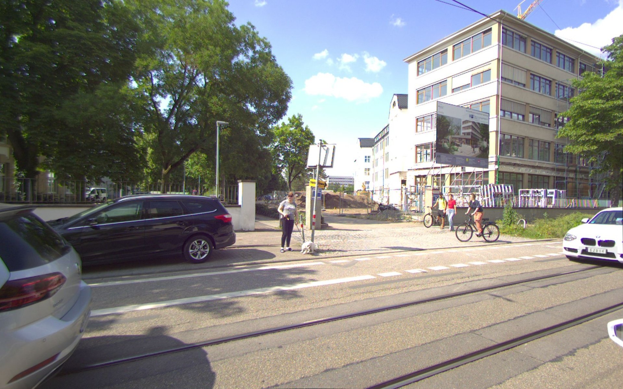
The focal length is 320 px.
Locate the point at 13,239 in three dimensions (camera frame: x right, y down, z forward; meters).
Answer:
(-1.87, 0.25, 1.99)

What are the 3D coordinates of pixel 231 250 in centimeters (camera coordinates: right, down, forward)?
(-223, 140, 863)

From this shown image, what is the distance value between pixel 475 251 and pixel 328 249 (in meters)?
4.20

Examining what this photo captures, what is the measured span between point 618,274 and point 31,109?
72.8ft

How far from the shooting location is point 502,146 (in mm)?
36432

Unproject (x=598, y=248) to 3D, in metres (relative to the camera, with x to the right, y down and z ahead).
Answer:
(6.90, 1.20, 7.74)

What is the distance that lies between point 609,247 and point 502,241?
489 cm

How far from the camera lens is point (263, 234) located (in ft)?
37.4

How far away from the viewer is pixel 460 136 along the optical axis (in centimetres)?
1959

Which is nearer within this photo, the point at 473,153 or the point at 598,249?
the point at 598,249

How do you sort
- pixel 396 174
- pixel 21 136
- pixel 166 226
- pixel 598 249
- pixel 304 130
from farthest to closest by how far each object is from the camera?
pixel 396 174 → pixel 304 130 → pixel 21 136 → pixel 598 249 → pixel 166 226

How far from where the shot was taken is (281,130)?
40839mm

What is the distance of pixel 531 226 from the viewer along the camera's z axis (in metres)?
15.3

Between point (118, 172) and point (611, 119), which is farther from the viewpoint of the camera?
point (611, 119)

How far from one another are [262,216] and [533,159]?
3701 centimetres

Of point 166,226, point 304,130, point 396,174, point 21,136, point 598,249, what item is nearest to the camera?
point 166,226

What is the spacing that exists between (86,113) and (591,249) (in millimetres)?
19821

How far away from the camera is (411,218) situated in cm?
1989

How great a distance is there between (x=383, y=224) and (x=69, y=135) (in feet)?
61.5

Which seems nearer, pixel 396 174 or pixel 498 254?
pixel 498 254

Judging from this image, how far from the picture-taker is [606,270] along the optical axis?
6.87 meters

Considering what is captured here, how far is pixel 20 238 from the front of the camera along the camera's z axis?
6.62 feet

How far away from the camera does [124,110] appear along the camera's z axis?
15.1 m
